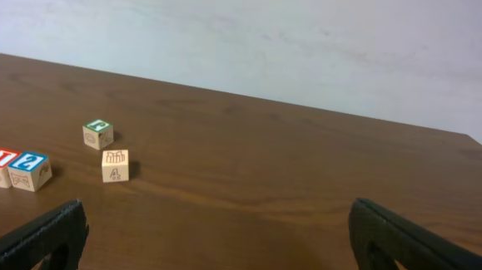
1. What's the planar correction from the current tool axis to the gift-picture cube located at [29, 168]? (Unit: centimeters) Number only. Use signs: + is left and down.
20.1, 9.7
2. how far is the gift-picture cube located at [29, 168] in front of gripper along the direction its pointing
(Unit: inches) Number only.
6.7
